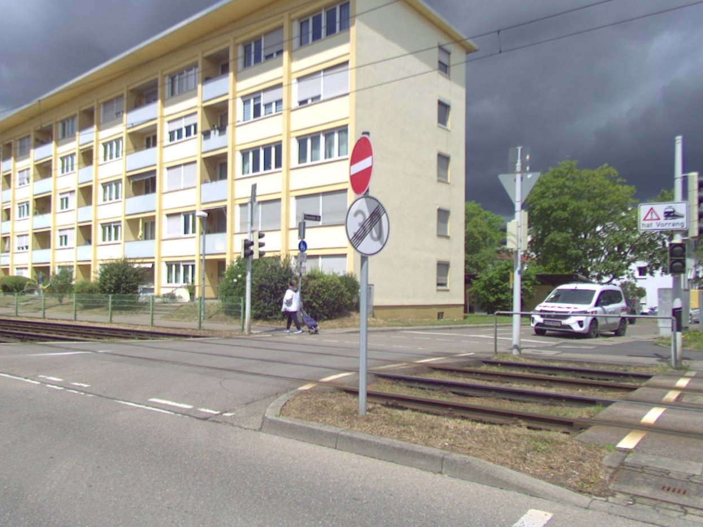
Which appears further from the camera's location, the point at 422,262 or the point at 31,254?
the point at 31,254

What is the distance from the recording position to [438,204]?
93.6 ft

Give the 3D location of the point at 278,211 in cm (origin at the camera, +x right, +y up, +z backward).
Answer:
(-340, 234, -2595)

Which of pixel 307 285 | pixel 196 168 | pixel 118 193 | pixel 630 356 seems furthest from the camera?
pixel 118 193

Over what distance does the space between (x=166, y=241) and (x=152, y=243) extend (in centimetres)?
108

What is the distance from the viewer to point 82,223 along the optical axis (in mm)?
36548

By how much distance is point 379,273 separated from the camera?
79.7 feet

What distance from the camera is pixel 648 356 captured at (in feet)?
41.0

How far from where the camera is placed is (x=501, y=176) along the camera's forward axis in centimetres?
1273

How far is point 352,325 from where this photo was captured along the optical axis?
20.2 m

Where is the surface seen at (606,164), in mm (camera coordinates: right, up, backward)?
(22856, 8727, -55029)

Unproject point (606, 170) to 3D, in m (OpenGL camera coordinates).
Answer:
(22.46, 8.03, -53.95)

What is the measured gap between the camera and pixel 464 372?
10.1 meters

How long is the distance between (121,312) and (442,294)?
1573 centimetres

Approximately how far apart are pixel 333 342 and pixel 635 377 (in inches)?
281

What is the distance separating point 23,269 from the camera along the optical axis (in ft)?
140

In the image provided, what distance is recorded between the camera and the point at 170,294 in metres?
30.5

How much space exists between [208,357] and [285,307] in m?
6.42

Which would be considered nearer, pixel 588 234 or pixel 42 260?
pixel 42 260

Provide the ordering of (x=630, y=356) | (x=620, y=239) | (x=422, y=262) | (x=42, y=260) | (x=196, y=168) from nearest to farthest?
1. (x=630, y=356)
2. (x=422, y=262)
3. (x=196, y=168)
4. (x=42, y=260)
5. (x=620, y=239)

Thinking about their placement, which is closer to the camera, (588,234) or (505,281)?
(505,281)

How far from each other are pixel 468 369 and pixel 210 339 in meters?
7.20

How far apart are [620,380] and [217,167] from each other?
2376 cm
